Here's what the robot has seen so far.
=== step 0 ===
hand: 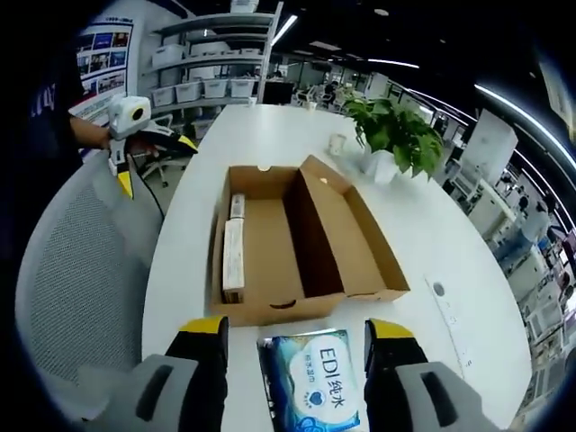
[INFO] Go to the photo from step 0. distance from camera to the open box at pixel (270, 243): 352 mm.
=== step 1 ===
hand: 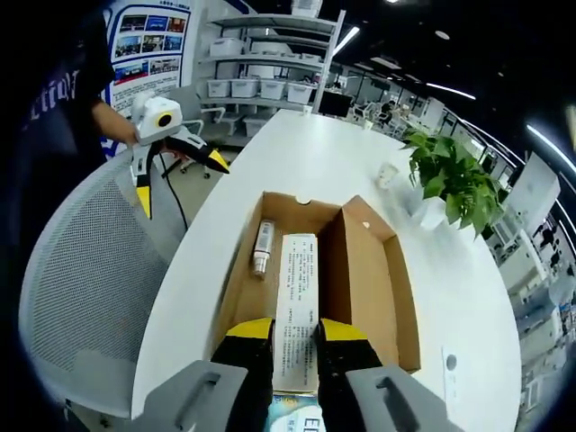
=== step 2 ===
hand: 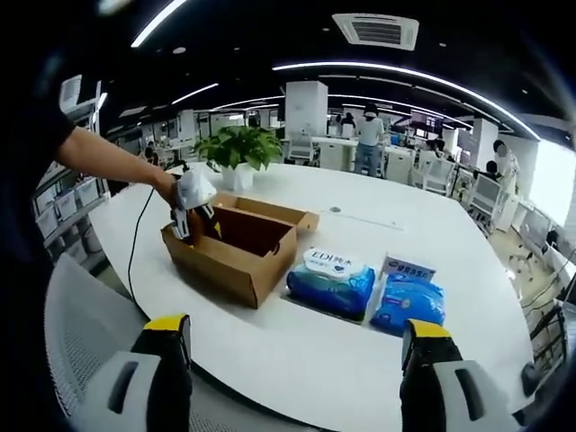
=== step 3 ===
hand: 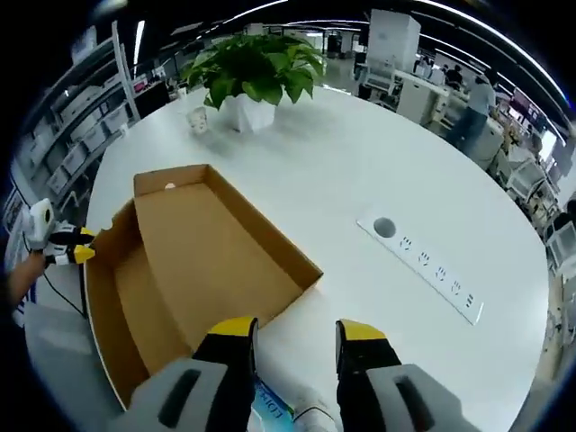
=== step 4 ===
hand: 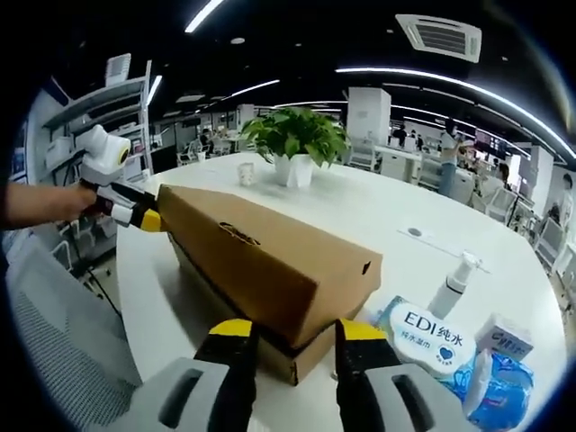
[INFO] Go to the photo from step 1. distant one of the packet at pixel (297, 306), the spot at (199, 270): The spot at (199, 270).
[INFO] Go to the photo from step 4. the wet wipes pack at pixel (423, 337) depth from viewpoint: 130 mm.
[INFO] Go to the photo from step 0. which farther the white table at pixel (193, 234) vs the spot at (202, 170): The spot at (202, 170).
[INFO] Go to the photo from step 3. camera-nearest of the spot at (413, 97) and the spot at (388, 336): The spot at (388, 336).
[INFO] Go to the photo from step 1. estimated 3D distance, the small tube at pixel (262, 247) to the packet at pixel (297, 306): 223 mm.
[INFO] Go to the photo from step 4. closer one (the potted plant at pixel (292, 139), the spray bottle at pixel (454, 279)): The spray bottle.
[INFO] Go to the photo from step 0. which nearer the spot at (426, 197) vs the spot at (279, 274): The spot at (279, 274).
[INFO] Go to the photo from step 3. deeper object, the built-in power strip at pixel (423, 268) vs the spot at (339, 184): The spot at (339, 184).
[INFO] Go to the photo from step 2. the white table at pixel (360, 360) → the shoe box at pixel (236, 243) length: 387 mm.
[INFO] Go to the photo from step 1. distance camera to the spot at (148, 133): 184 mm.
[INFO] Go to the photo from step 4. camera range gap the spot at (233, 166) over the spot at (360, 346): 983 mm.
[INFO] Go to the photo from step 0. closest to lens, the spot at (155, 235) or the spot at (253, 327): The spot at (253, 327).
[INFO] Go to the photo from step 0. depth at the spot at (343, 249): 280 mm.
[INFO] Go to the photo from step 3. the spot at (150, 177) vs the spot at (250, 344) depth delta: 170 mm.
